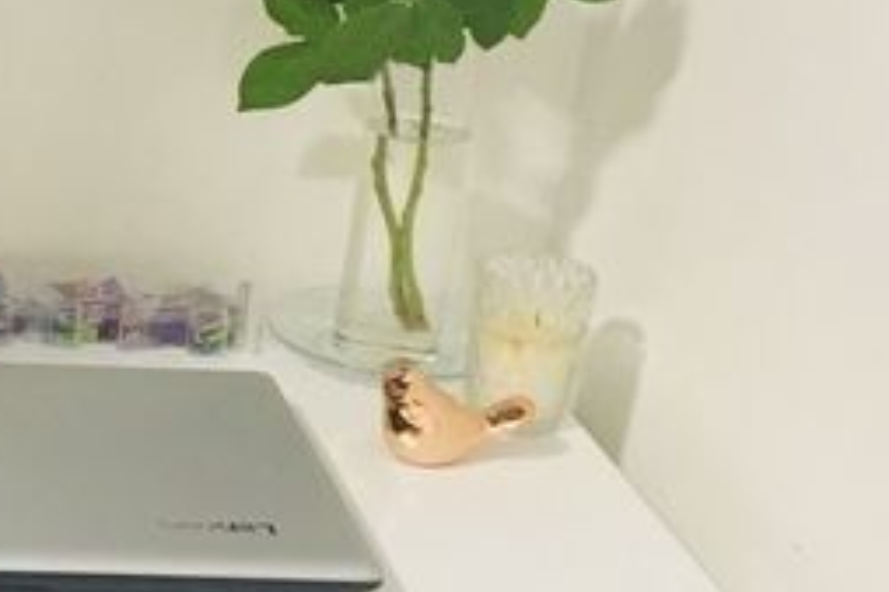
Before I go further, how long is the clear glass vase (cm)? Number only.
17

